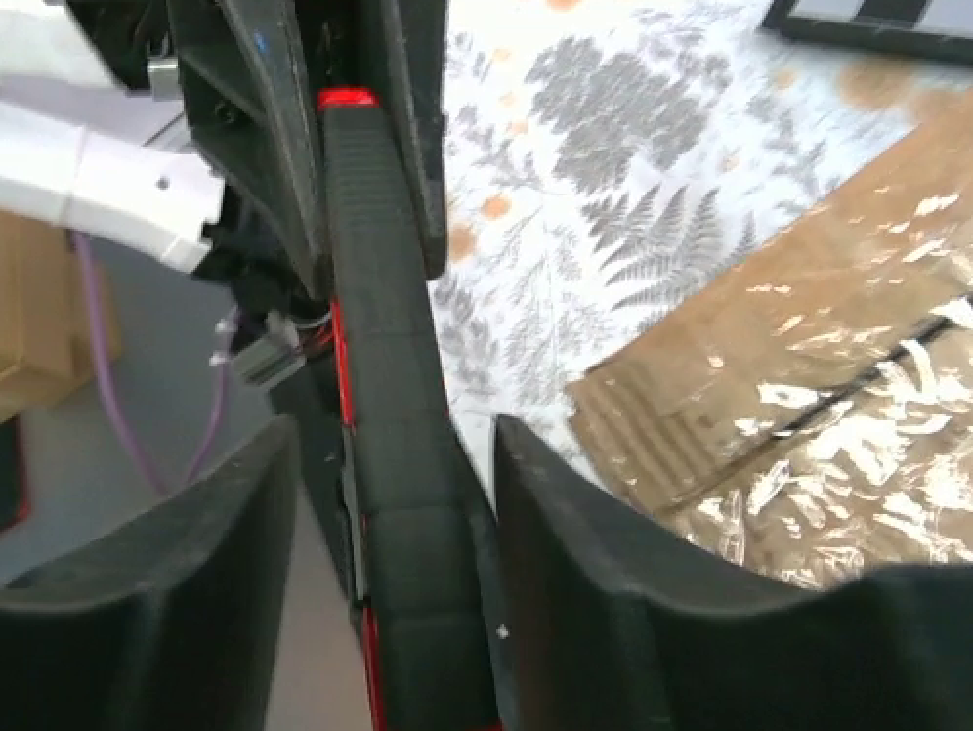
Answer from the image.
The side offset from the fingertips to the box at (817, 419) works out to twelve centimetres right.
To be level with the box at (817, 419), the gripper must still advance four centimetres.
